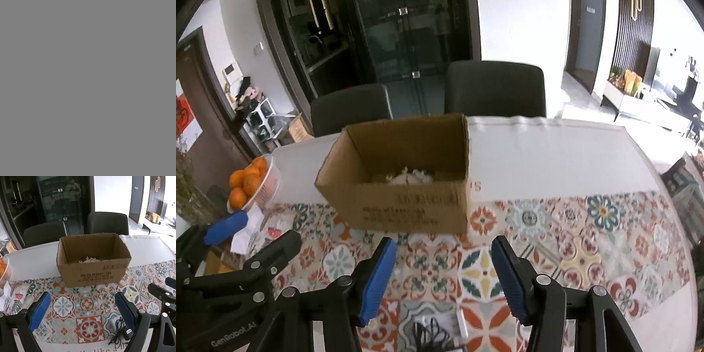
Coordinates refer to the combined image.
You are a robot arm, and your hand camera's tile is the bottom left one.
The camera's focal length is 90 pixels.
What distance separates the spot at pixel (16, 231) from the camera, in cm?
127.9cm
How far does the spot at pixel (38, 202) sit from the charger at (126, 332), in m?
1.667m
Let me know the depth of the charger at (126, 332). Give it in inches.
8.4in
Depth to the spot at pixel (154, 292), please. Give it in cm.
11.2cm
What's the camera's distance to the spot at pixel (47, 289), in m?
0.360m
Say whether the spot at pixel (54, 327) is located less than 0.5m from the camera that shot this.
yes
